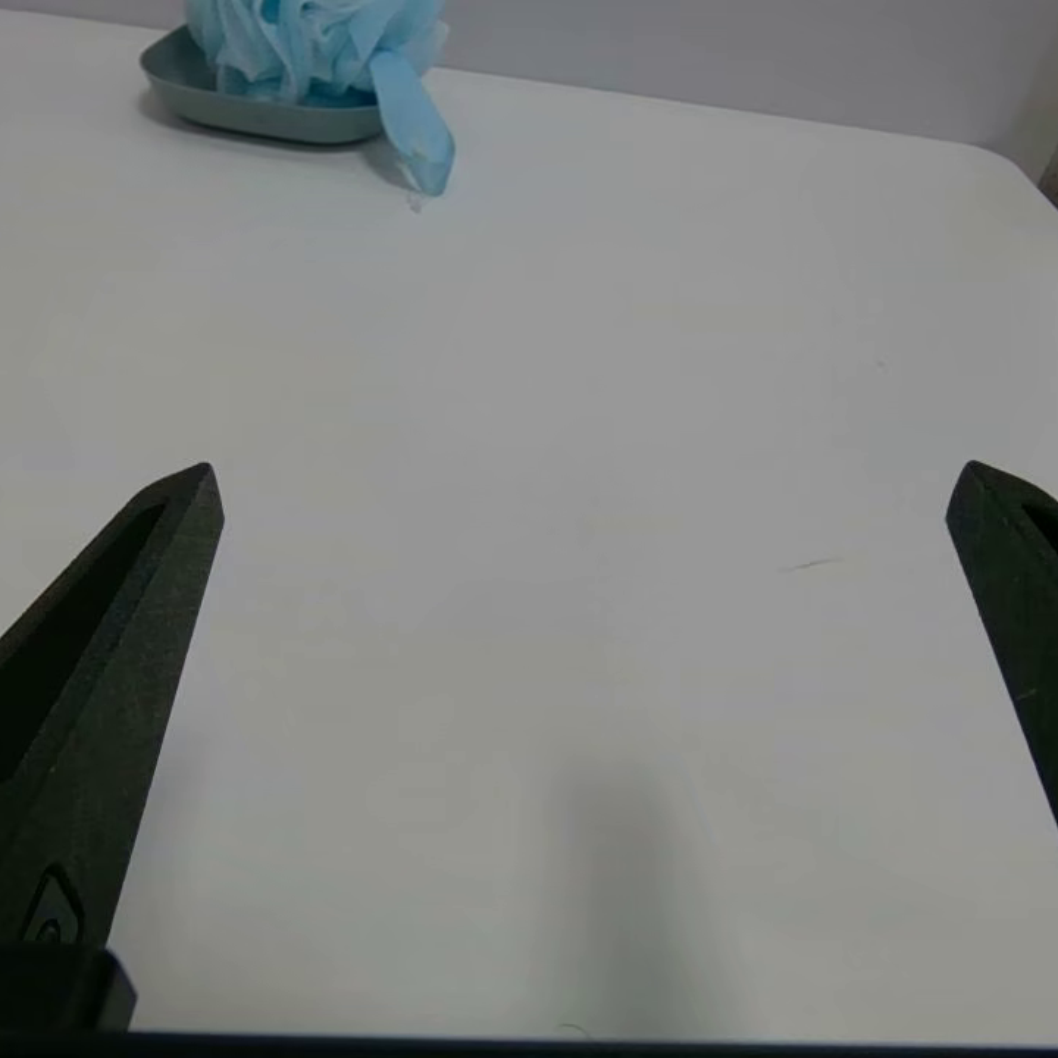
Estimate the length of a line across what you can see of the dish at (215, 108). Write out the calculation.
True size ≈ 11.6 cm
Opposite edges: (141, 57), (359, 143)
Apparent size = √((359 − 141)² + (143 − 57)²) = 234 px
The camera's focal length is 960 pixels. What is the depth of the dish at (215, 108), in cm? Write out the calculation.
Depth = focal length × true size / apparent size = 960 × 11.6 / 234 = 47.6 cm
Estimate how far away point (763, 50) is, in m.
0.56
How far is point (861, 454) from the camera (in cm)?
32.8
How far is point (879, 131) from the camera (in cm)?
58.9
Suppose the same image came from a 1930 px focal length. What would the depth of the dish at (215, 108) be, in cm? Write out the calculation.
Depth = focal length × true size / apparent size = 1930 × 11.6 / 234 = 95.7 cm
